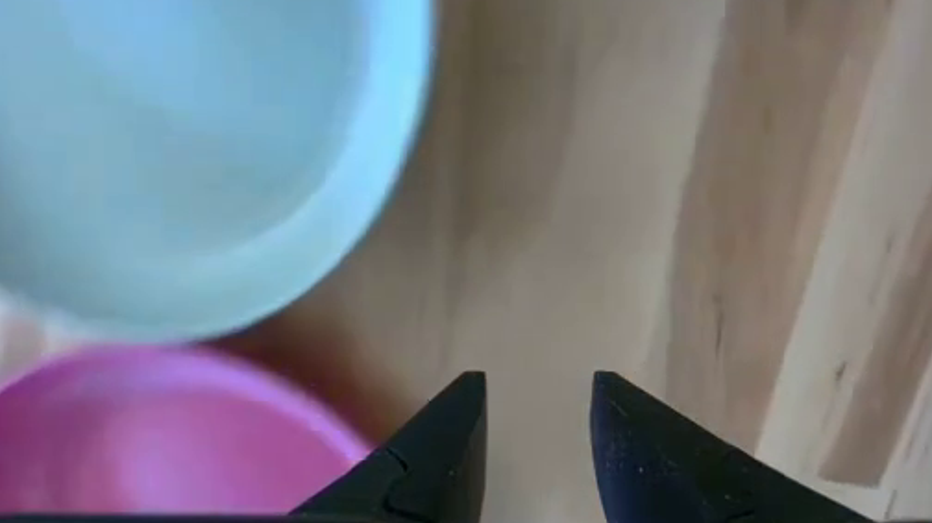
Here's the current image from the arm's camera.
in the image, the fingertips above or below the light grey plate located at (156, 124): below
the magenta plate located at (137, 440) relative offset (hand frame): 14.9cm to the left / 7.7cm down / 10.2cm forward
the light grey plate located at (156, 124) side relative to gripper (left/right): left
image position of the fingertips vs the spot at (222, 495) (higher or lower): higher
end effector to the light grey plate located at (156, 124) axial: 10.4cm
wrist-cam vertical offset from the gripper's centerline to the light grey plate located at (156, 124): 4.1cm up
